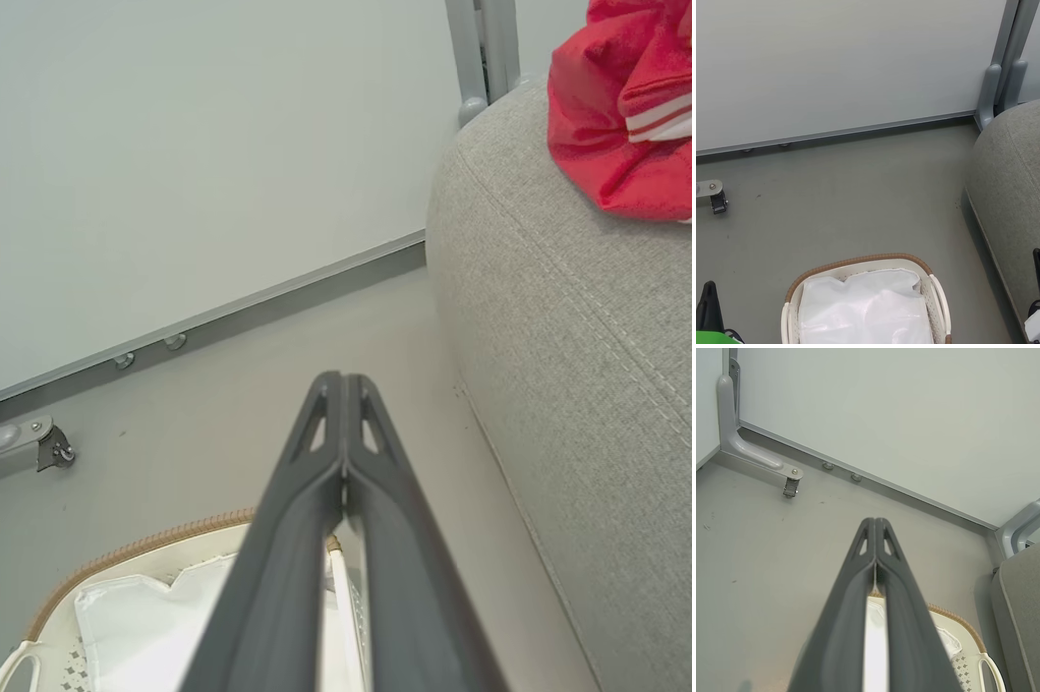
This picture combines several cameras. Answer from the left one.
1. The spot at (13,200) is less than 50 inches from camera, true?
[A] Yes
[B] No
A
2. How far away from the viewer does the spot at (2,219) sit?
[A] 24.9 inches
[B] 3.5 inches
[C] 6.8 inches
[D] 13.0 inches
A
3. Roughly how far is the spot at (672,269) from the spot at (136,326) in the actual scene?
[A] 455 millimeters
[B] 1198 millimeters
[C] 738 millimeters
C
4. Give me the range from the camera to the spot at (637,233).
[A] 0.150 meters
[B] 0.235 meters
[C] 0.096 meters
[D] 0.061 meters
B
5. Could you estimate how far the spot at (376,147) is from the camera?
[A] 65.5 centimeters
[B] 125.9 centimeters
A
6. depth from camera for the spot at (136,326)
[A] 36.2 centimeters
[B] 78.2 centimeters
B
